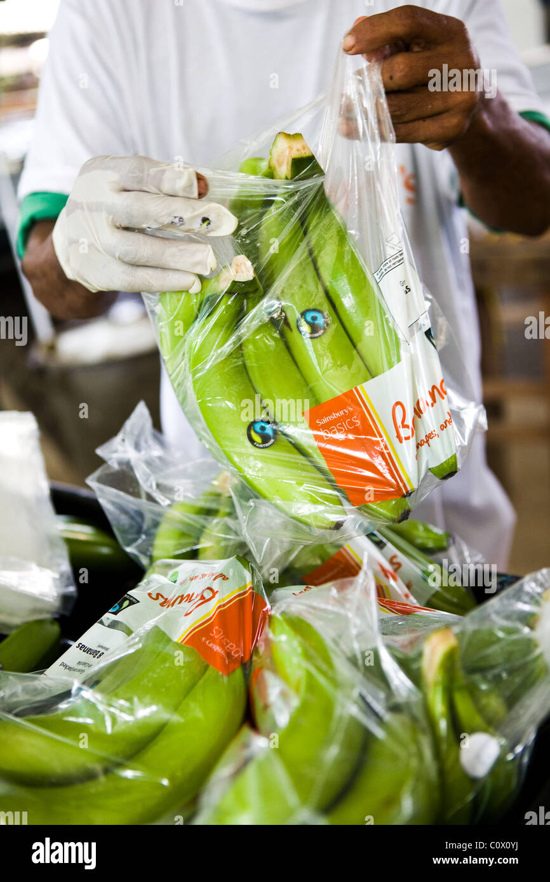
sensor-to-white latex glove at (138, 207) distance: 65 centimetres
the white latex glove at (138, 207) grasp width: 9 centimetres
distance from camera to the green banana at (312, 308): 61 centimetres
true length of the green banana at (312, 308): 24 centimetres
